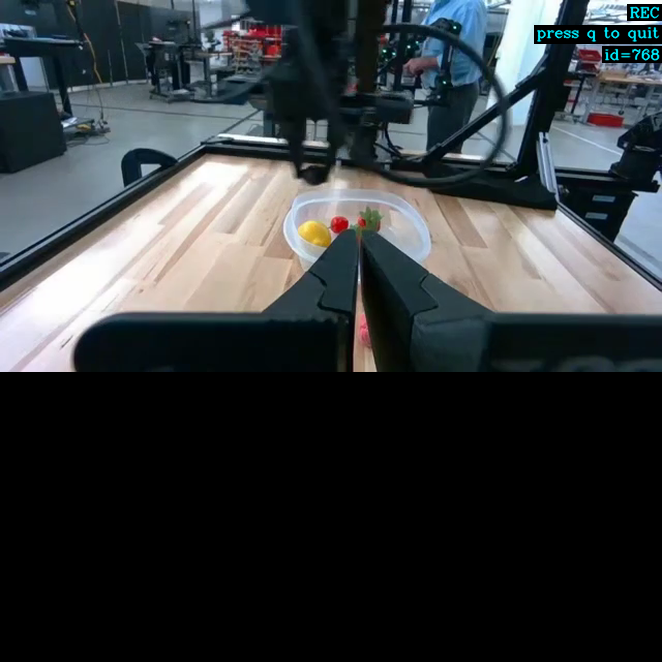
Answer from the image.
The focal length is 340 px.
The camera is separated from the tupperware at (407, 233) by 481 millimetres.
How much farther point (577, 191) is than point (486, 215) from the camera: 183 millimetres.
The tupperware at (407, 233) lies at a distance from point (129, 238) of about 367 millimetres.
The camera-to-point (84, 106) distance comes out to 3822 millimetres.
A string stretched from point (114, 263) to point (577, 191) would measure 893 millimetres.
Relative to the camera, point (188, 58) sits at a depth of 4331 millimetres.
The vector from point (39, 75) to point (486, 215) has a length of 4314 millimetres.
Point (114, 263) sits 370 millimetres from the camera.
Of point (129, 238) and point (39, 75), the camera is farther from point (39, 75).
